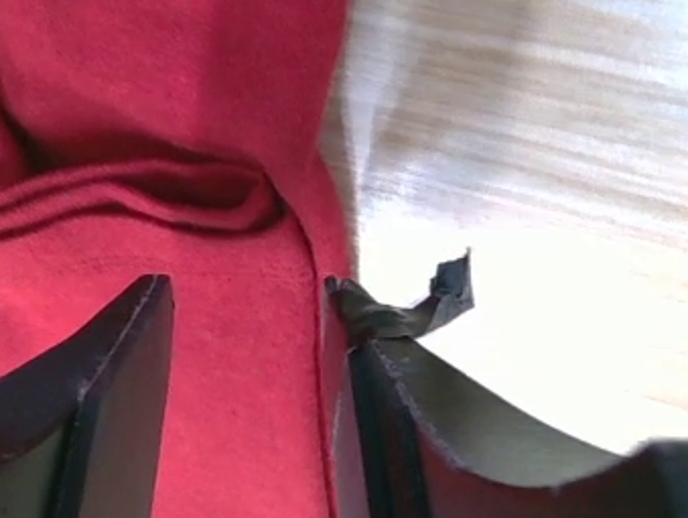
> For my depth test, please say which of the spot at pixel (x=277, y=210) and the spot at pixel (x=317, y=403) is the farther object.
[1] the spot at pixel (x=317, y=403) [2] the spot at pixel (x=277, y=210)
[1] the spot at pixel (x=317, y=403)
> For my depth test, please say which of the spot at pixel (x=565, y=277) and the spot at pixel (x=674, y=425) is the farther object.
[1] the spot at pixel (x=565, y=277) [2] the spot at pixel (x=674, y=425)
[2] the spot at pixel (x=674, y=425)
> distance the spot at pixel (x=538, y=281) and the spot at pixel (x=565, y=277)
0.005m
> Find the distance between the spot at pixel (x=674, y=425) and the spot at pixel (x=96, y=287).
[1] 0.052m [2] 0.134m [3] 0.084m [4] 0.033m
[2] 0.134m
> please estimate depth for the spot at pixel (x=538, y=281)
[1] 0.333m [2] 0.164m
[2] 0.164m
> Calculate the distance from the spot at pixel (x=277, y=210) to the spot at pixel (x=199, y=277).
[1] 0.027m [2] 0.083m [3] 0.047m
[1] 0.027m
